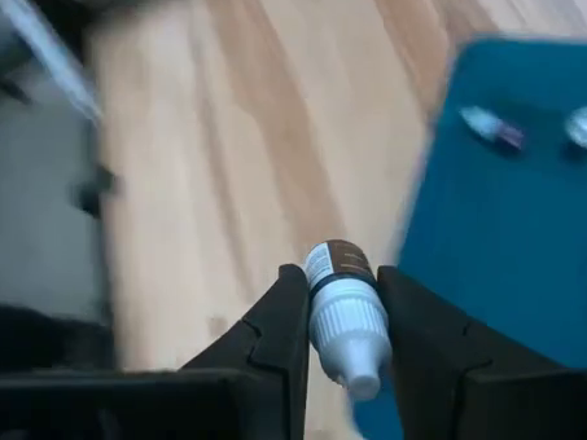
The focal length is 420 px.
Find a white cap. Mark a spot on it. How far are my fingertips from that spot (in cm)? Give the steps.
Where the fingertips would meet: at (343, 281), depth ≈ 10.9 cm
White cap: at (347, 317), depth ≈ 8.2 cm
Ahead = object depth − fingertip depth = 8.2 − 10.9 = -2.7 cm
Right of the fingertips ≈ -0.2 cm
Down from the fingertips ≈ 0.2 cm
Total distance = √(ahead² + right² + down²) = √((-2.7)² + (-0.2)² + 0.2²) = 2.7 cm
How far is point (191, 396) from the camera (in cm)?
3.5
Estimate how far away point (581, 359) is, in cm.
25.9
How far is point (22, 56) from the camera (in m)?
0.55
